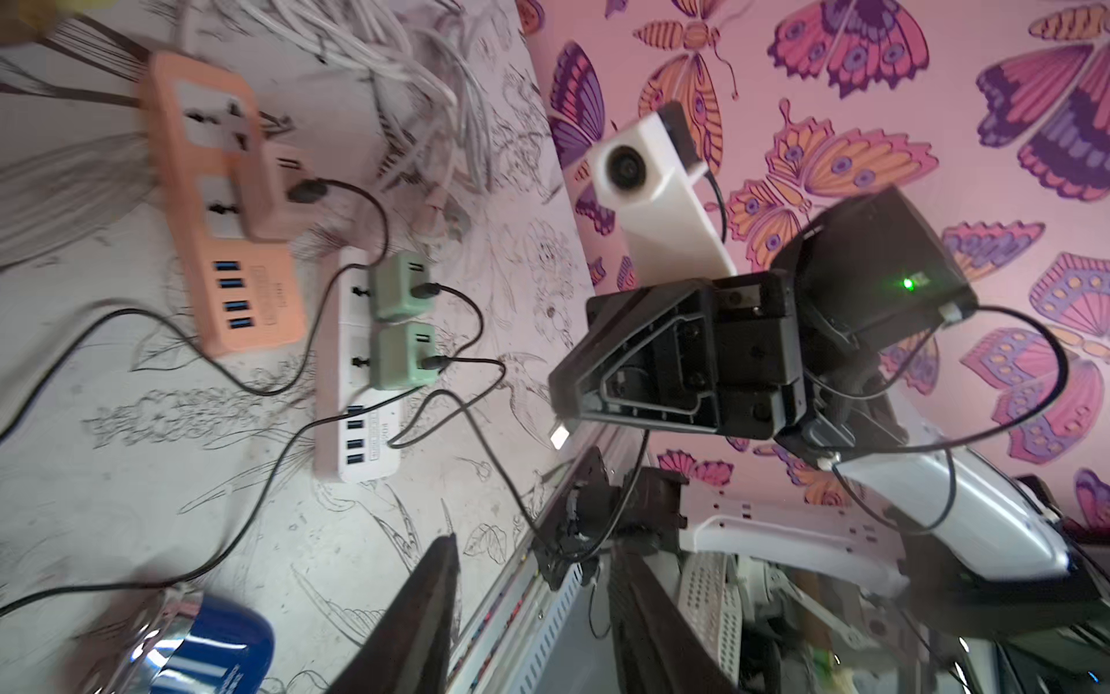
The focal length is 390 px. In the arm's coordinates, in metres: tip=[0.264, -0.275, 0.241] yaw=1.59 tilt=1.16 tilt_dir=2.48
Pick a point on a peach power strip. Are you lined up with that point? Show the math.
Peach power strip: pixel (198, 99)
Going straight down, the gripper lands at: (201, 515)
Offset right in the picture ≈ -0.058 m
Offset up in the picture ≈ 0.211 m
Picture right, in the arm's axes = (cos(yaw), sin(yaw)) = (cos(1.59), sin(1.59)) = (-0.019, 1.000)
Picture up, in the arm's axes = (-sin(yaw), cos(yaw)) = (-1.000, -0.019)
Move = offset right × picture right + offset up × picture up = -0.058 × (-0.019, 1.000) + 0.211 × (-1.000, -0.019) = (-0.210, -0.062) m
Target = tip + move = (0.264, -0.275) + (-0.210, -0.062) = (0.054, -0.337) m
Length of the move = √((-0.210)² + (-0.062)²) = 0.219 m
Lined up (within 0.02 m)? 0.219 ≥ 0.02, so no
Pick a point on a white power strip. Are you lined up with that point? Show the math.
White power strip: pixel (356, 456)
Going straight down, the gripper lands at: (201, 515)
Offset right in the picture ≈ 0.072 m
Offset up in the picture ≈ 0.033 m
Picture right, in the arm's axes = (cos(yaw), sin(yaw)) = (cos(1.59), sin(1.59)) = (-0.019, 1.000)
Picture up, in the arm's axes = (-sin(yaw), cos(yaw)) = (-1.000, -0.019)
Move = offset right × picture right + offset up × picture up = 0.072 × (-0.019, 1.000) + 0.033 × (-1.000, -0.019) = (-0.034, 0.071) m
Target = tip + move = (0.264, -0.275) + (-0.034, 0.071) = (0.230, -0.204) m
Length of the move = √((-0.034)² + 0.071²) = 0.079 m
Lined up (within 0.02 m)? 0.079 ≥ 0.02, so no
